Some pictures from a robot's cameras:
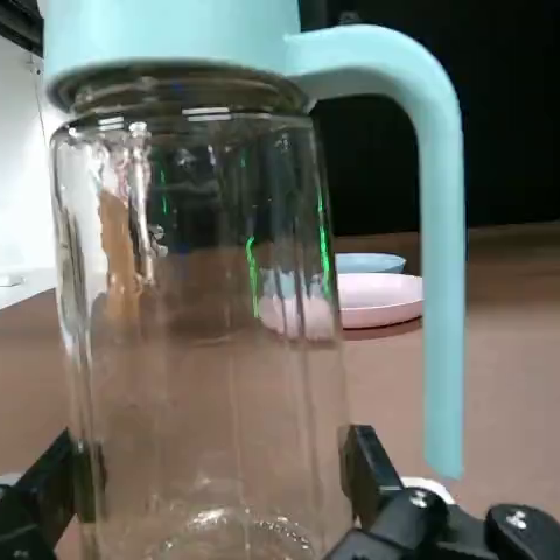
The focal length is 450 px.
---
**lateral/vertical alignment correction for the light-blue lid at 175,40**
Left by 0.006 metres; up by 0.109 metres.

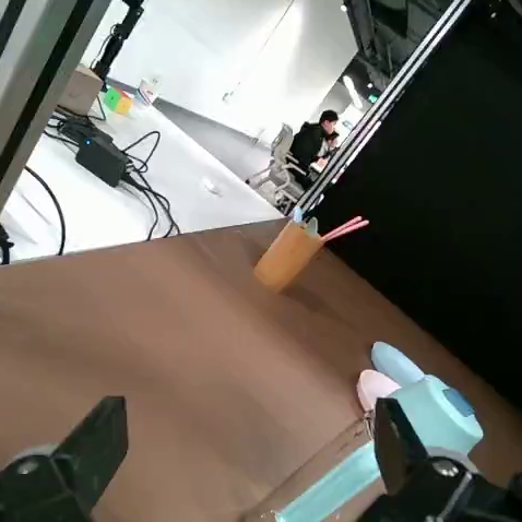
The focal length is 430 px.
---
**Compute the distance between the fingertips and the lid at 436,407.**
Roughly 0.170 metres.

